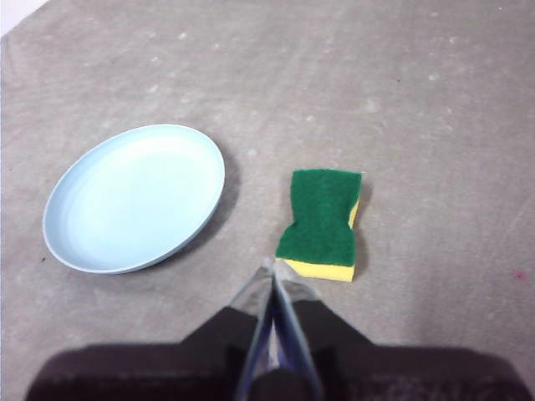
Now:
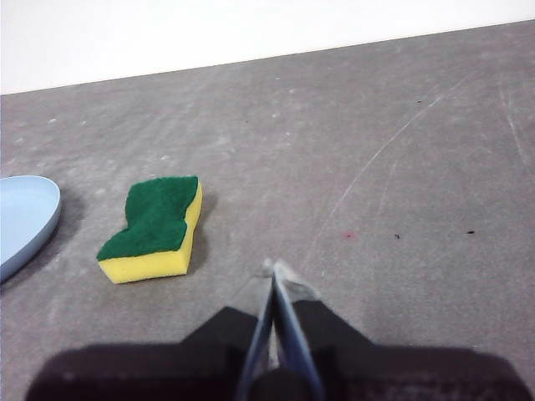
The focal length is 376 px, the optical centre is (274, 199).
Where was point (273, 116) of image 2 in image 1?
[431, 79]
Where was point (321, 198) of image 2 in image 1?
[489, 217]
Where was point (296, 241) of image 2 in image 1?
[461, 269]
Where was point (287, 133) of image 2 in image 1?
[449, 110]
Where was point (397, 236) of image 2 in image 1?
out of view
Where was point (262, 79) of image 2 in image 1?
[414, 12]
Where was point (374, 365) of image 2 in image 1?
on the gripper
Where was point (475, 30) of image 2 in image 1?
out of view
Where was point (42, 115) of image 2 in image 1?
[170, 25]
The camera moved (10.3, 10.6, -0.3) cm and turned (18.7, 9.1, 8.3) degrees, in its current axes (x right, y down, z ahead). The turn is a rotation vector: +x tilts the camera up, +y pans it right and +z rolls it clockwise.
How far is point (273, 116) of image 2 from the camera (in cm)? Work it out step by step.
In image 1: (431, 79)
Lens distortion: small
With the camera's turn undone = (431, 79) rotated by (-18.7, -9.1, -8.3) degrees = (350, 193)
Disparity in x = 350 - 273 = 77 px
Pixels from centre = 350 - 274 = 76 px
Depth = (focal length × move right - pixels from centre × move ahead) / disparity = (376 × 10.3 - 76 × (-0.3)) / 77 = (3872.8 - (-22.8)) / 77 = 3895.6 / 77 = 50.6 cm
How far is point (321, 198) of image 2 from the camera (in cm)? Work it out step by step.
In image 1: (489, 217)
Lens distortion: small
With the camera's turn undone = (489, 217) rotated by (-18.7, -9.1, -8.3) degrees = (434, 312)
Disparity in y = 312 - 198 = 114 px
Pixels from centre = 312 - 199 = 113 px
Depth = (focal length × move down - pixels from centre × move ahead) / disparity = (376 × 10.6 - 113 × (-0.3)) / 114 = (3985.6 - (-33.9)) / 114 = 4019.5 / 114 = 35.3 cm
